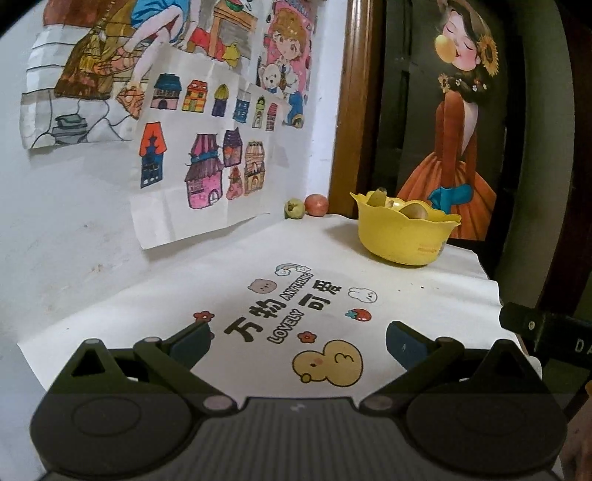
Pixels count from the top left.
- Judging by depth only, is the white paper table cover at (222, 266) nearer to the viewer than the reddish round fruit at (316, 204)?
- yes
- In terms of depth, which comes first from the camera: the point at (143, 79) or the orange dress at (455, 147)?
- It looks like the point at (143, 79) is nearer.
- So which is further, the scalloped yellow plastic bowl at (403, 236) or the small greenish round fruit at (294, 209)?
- The small greenish round fruit.
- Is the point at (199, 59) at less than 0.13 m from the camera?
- no
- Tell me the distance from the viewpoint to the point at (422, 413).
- Looks like 4.8 cm.
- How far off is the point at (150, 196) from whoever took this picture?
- 29.7 cm, roughly.
